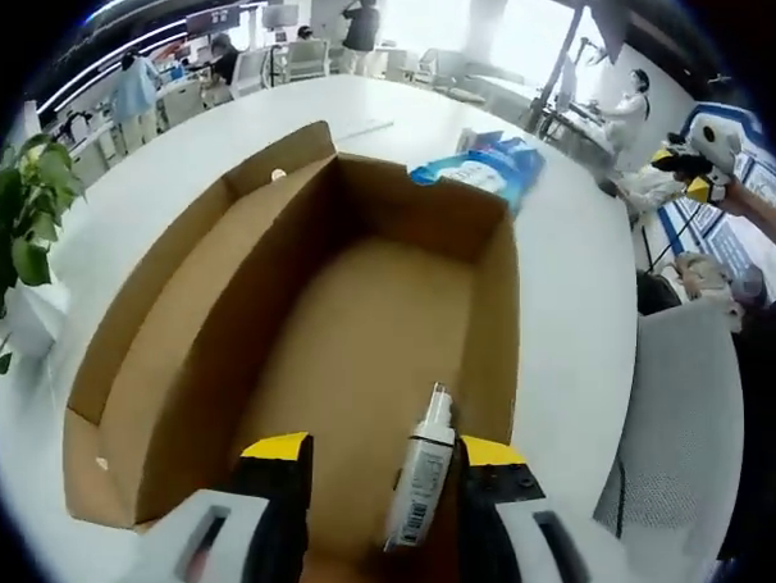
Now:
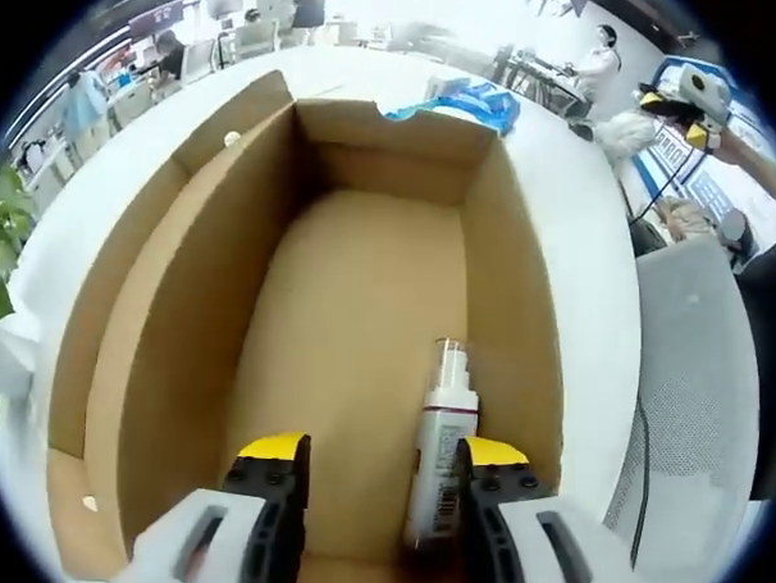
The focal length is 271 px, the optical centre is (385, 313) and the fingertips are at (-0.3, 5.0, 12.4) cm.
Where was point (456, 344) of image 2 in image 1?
[443, 388]
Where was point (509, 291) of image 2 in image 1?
[492, 352]
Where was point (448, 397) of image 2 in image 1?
[431, 430]
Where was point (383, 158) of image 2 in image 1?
[409, 212]
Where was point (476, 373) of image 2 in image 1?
[458, 414]
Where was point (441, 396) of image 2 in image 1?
[425, 429]
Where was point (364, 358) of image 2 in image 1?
[368, 387]
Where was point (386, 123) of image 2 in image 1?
[413, 185]
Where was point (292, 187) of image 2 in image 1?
[328, 227]
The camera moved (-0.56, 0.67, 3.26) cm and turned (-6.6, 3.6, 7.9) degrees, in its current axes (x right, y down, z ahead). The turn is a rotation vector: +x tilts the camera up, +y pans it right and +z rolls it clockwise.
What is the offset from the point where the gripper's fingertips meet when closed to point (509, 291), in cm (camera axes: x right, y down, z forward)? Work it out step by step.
Match in image 1: (492, 352)
Lens distortion: small
Without the rotation = (492, 352) rotated by (6.6, -3.6, -7.9) degrees = (474, 307)
Shift in x = 474 - 509 = -35 px
Pixels from centre = 474 - 385 = 89 px
Depth = (focal length × move right - pixels from centre × move ahead) / shift = (271 × (-0.56) - 89 × 3.26) / (-35) = (-151.76 - 290.14) / (-35) = -441.9 / (-35) = 12.6 cm
Right of the camera ≈ 6.2 cm
Down from the camera ≈ -1.1 cm
Offset = (right, down, depth) - fingertips = (6.2, -1.1, 12.6) - (-0.3, 5.0, 12.4) = (6.5, -6.1, 0.2) cm
If I closed now, would that point be between the fingertips? no
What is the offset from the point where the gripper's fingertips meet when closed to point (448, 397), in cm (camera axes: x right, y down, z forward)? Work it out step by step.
Match in image 1: (431, 430)
Lens distortion: too large to triangulate
Estimated depth ≈ 13.4 cm
Right of the camera ≈ 3.3 cm
Down from the camera ≈ 4.3 cm
Offset = (right, down, depth) - fingertips = (3.3, 4.3, 13.4) - (-0.3, 5.0, 12.4) = (3.6, -0.7, 1.0) cm
If I closed now, would that point be between the fingertips? maybe
